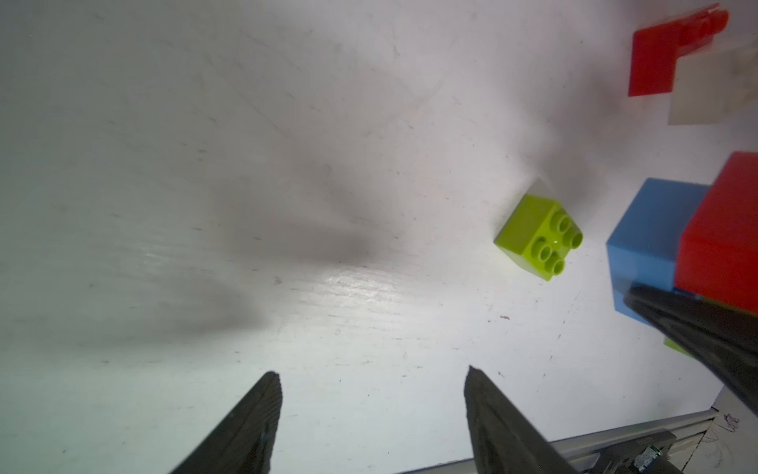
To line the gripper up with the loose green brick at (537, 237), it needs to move 8 cm to the right.
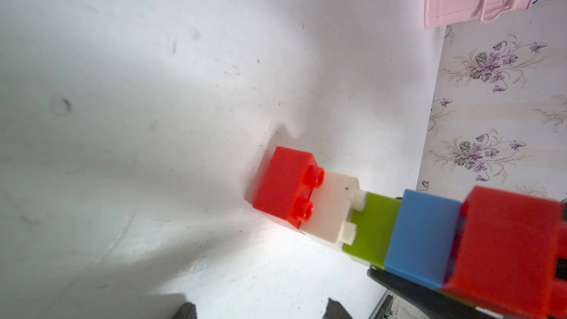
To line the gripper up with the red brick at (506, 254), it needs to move 8 cm to the right.
